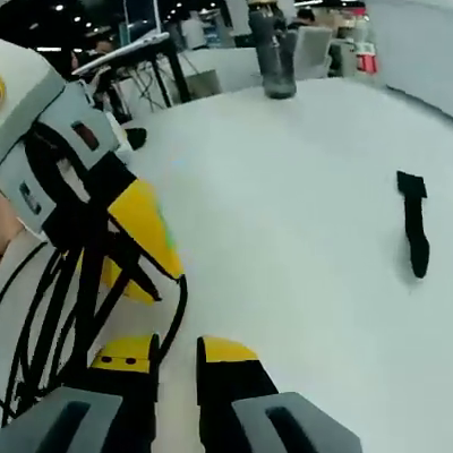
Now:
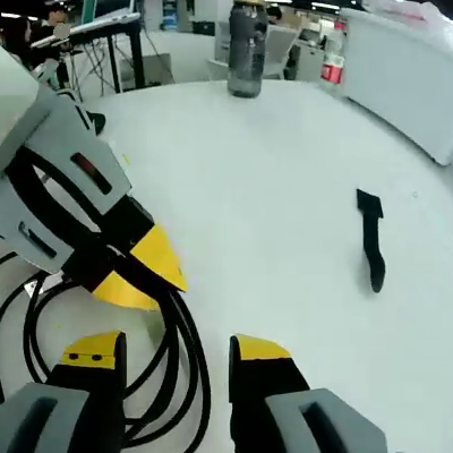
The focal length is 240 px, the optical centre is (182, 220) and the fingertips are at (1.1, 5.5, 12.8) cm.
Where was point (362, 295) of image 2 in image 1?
[404, 280]
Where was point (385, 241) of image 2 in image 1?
[431, 223]
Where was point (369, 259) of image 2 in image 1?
[411, 242]
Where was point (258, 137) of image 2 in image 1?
[293, 132]
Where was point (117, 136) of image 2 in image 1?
[157, 148]
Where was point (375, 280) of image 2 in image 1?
[418, 264]
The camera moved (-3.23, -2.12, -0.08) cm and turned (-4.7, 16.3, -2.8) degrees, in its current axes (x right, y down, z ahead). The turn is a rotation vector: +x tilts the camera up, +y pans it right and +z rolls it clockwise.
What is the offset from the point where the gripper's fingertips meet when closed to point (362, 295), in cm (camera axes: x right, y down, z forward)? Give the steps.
Same point in image 1: (404, 280)
Lens distortion: too large to triangulate
Depth ≈ 14.2 cm
Right of the camera ≈ 14.1 cm
Down from the camera ≈ 5.9 cm
Offset = (right, down, depth) - fingertips = (14.1, 5.9, 14.2) - (1.1, 5.5, 12.8) = (13.0, 0.4, 1.4) cm
If I closed now, would that point be between the fingertips? no
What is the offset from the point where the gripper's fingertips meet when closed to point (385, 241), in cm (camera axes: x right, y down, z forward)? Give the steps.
Same point in image 1: (431, 223)
Lens distortion: too large to triangulate
Depth ≈ 17.3 cm
Right of the camera ≈ 20.0 cm
Down from the camera ≈ 2.1 cm
Offset = (right, down, depth) - fingertips = (20.0, 2.1, 17.3) - (1.1, 5.5, 12.8) = (18.9, -3.4, 4.5) cm
If I closed now, would that point be between the fingertips? no
